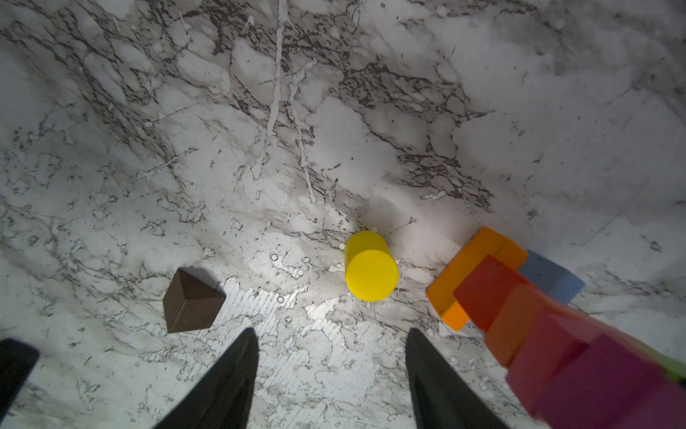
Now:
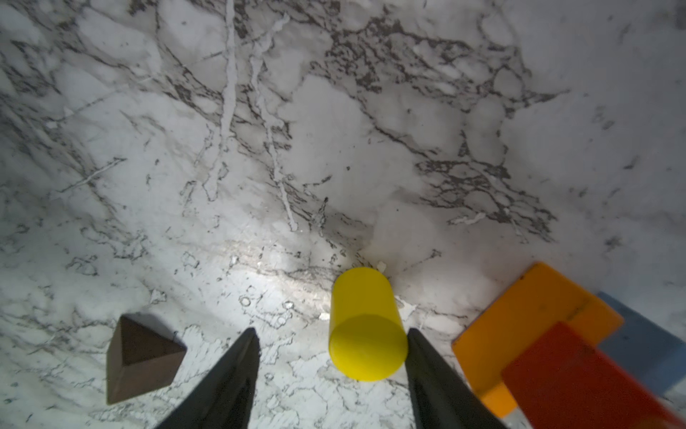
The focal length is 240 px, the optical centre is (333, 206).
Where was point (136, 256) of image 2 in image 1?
[196, 221]
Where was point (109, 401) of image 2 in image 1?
[170, 330]
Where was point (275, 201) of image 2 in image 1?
[301, 180]
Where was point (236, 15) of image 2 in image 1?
[282, 58]
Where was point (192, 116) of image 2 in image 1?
[247, 120]
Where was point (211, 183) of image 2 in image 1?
[257, 167]
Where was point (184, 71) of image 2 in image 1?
[245, 91]
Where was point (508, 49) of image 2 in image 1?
[454, 84]
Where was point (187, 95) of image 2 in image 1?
[246, 107]
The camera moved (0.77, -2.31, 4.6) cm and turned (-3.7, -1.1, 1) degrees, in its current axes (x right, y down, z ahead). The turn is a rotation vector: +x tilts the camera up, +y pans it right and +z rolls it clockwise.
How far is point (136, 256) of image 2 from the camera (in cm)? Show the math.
Match in image 1: (196, 221)
Lens distortion: small
Corrected for the turn = (196, 221) rotated by (3.7, 1.1, -1) degrees = (202, 208)
Shift in x = 202 − 136 = 66 px
Pixels from centre = 202 − 333 = -131 px
Depth = (focal length × move right − pixels from centre × move ahead) ÷ shift = (240 × 0.77 − (-131) × 4.6) ÷ 66 = (184.8 − (-602.6)) ÷ 66 = 787.4 ÷ 66 = 11.9 cm
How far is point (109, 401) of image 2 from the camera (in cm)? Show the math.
Match in image 1: (170, 330)
Lens distortion: small, but non-square pixels can throw off triangulation
Estimated depth ≈ 11.9 cm
